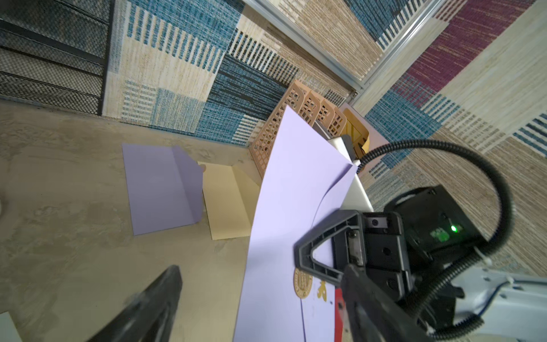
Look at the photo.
### the depth at the gold seal at [302, 284] in centimetres? Round it. Leave out the unit.
14

### Is the purple envelope at [161, 189] less than 96 centimeters out from the lens?
Yes

### What's the z-distance of the cream envelope at [227, 204] from the camera in centimetres? Round it. Leave out the unit.
49

